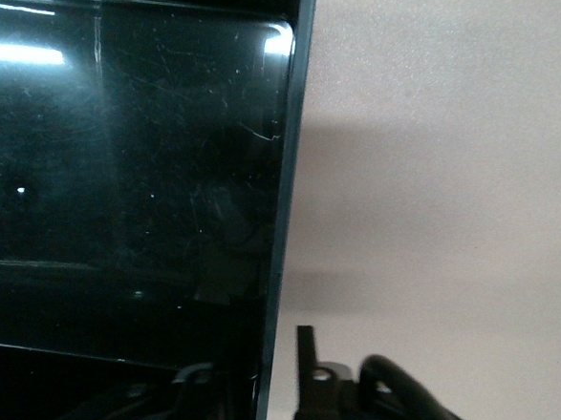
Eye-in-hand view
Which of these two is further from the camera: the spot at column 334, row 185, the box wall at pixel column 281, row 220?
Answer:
The spot at column 334, row 185.
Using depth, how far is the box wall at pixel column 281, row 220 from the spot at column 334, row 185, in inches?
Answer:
Approx. 3.9 in.
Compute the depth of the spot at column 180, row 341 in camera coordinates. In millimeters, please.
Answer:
Approx. 225 mm.
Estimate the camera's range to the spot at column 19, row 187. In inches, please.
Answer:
Approx. 8.2 in.
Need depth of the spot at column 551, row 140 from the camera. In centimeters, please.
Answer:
Approx. 18.6 cm.
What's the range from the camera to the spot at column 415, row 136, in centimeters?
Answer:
Approx. 19.2 cm.
